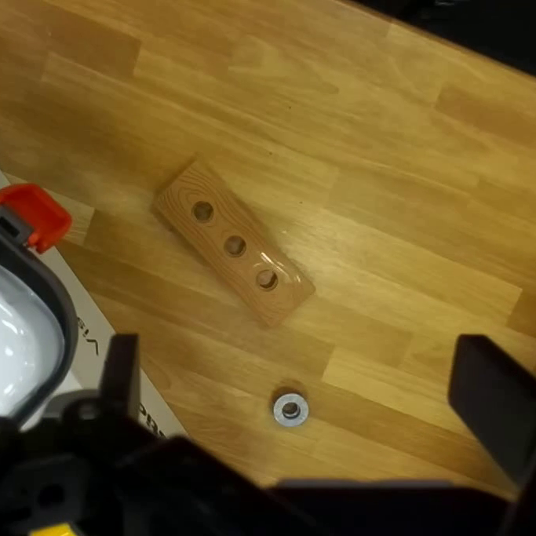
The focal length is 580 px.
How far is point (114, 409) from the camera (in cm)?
11.8
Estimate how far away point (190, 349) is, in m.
0.395
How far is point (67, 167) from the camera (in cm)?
37.7
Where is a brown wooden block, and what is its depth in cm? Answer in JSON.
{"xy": [199, 206], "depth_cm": 37.1}
